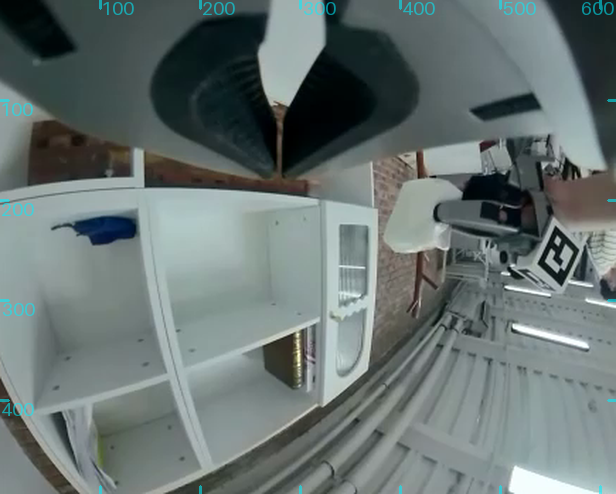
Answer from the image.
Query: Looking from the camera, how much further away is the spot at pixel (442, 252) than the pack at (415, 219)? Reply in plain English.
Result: Behind the pack at (415, 219), at a greater camera distance, sits the spot at pixel (442, 252), by 8.8 ft.
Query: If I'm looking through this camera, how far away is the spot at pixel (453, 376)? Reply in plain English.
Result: Seen from the camera, the spot at pixel (453, 376) lies at a depth of 6.8 ft.
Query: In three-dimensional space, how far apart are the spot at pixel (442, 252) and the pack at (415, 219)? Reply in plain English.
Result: The vector from the spot at pixel (442, 252) to the pack at (415, 219) has a length of 10.7 ft.
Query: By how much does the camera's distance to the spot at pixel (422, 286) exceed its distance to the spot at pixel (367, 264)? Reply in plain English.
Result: In this image, the spot at pixel (422, 286) is behind the spot at pixel (367, 264) by roughly 5.4 ft.
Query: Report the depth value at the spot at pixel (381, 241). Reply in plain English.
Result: The distance between the lens and the spot at pixel (381, 241) is 5.0 ft.
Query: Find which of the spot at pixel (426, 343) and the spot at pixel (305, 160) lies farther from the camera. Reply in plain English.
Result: Of the spot at pixel (426, 343) and the spot at pixel (305, 160), the one farther from the camera is the spot at pixel (426, 343).
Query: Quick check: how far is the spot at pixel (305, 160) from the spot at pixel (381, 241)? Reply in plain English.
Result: The distance of the spot at pixel (305, 160) from the spot at pixel (381, 241) is about 5.0 ft.
